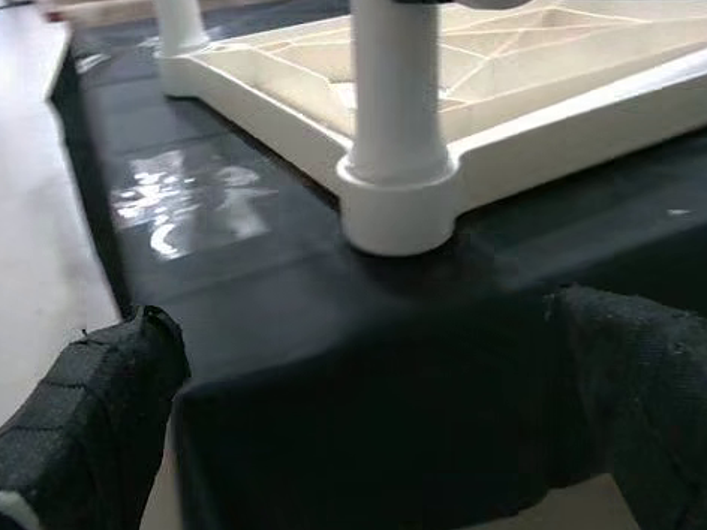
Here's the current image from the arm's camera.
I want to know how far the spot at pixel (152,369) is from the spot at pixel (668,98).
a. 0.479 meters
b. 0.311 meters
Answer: b.
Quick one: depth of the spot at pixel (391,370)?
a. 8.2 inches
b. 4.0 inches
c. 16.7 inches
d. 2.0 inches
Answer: a.
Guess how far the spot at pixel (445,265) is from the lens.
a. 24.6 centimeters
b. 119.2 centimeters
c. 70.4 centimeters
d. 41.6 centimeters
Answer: a.
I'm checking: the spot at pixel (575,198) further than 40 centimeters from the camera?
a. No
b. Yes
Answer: a.
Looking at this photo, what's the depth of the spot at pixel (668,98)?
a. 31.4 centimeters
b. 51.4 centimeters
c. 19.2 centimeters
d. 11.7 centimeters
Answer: a.
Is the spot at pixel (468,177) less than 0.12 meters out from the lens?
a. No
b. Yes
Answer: a.
